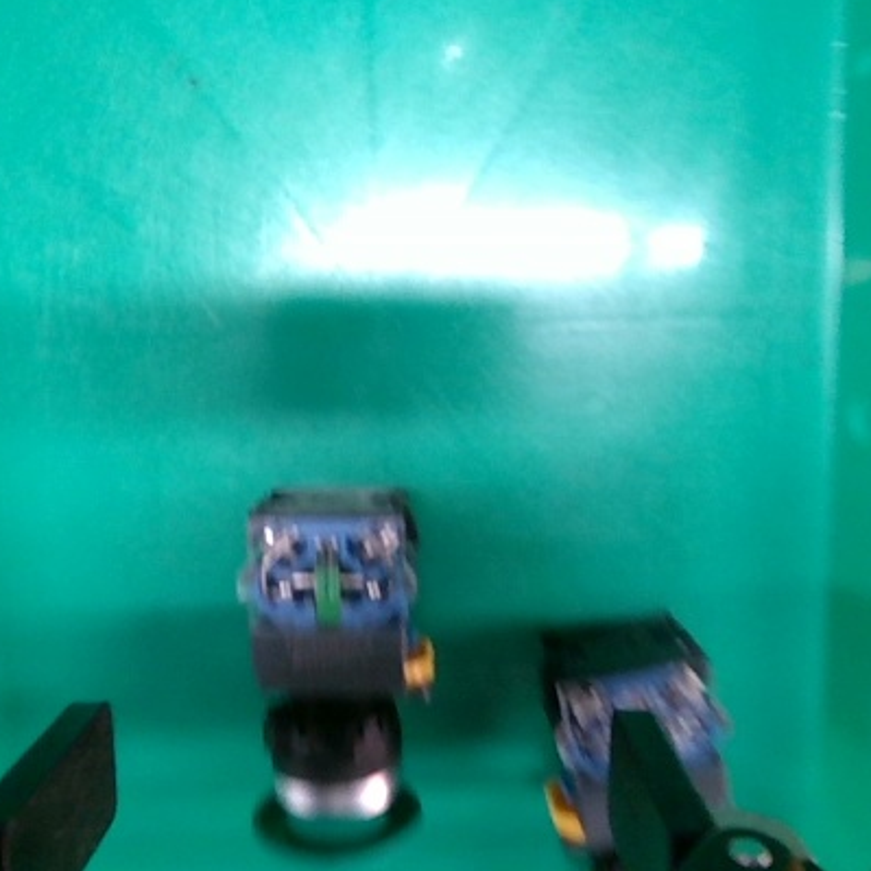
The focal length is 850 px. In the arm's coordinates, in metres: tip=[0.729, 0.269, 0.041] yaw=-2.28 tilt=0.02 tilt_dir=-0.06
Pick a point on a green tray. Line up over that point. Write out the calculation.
Green tray: at (564, 217)
Going straight down, the gripper lands at: (375, 699)
Offset right in the picture: about 0.043 m
Offset up in the picture: about 0.102 m
Picture right, in the arm's axes = (cos(yaw), sin(yaw)) = (cos(-2.28), sin(-2.28)) = (-0.651, -0.759)
Picture up, in the arm's axes = (-sin(yaw), cos(yaw)) = (0.759, -0.651)
Move = offset right * picture right + offset up * picture up = 0.043 * (-0.651, -0.759) + 0.102 * (0.759, -0.651) = (0.049, -0.099) m
Target = tip + move = (0.729, 0.269) + (0.049, -0.099) = (0.778, 0.170) m
Distance to move = sqrt(0.049^2 + (-0.099)^2) = 0.110 m
Lined up already (within 0.02 m)? 0.110 >= 0.02, so no
